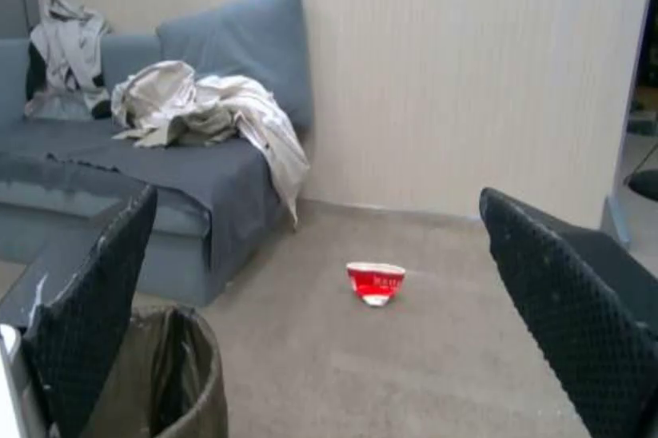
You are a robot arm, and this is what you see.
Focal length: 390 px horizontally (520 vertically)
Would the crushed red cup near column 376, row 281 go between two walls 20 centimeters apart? yes
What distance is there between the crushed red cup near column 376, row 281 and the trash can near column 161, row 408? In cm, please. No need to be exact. 66 centimeters
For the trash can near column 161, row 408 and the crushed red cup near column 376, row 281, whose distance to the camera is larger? the crushed red cup
